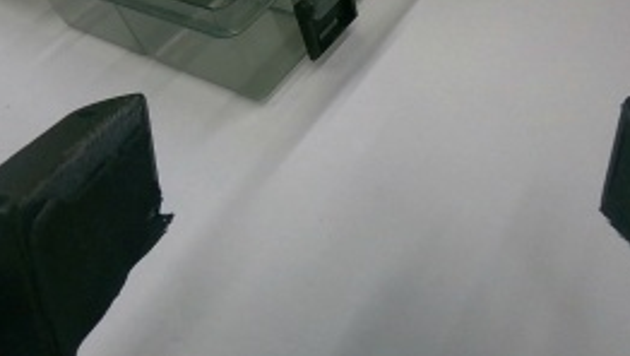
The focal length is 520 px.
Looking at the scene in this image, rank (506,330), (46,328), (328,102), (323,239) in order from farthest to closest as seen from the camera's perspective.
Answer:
(328,102) → (323,239) → (506,330) → (46,328)

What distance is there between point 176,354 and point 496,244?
88 mm

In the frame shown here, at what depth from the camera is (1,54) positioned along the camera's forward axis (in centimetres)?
24.8

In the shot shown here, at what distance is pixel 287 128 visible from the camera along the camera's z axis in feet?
0.587

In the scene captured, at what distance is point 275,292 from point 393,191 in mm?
44

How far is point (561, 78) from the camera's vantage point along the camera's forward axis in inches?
6.49

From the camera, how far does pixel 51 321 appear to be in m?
0.070

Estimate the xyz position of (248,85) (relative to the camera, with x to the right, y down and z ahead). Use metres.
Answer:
(-0.023, -0.033, 0.183)

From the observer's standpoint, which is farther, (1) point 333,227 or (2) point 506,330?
(1) point 333,227

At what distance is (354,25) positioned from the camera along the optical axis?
0.668 feet

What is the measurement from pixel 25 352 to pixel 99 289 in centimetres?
1.2

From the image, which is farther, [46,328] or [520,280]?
[520,280]

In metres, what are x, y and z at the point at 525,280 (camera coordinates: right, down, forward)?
(0.053, 0.026, 0.129)

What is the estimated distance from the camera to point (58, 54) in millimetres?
237

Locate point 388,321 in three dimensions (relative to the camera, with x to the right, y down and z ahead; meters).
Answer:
(0.018, 0.036, 0.132)

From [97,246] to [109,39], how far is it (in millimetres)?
175

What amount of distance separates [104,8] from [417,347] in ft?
0.556

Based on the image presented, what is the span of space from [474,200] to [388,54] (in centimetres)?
7.1

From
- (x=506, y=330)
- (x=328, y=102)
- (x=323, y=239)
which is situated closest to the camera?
(x=506, y=330)

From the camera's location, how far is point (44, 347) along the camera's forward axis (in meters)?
0.070

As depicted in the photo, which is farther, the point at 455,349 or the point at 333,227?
the point at 333,227

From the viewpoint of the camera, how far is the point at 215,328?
5.59 inches

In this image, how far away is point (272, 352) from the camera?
0.134 m
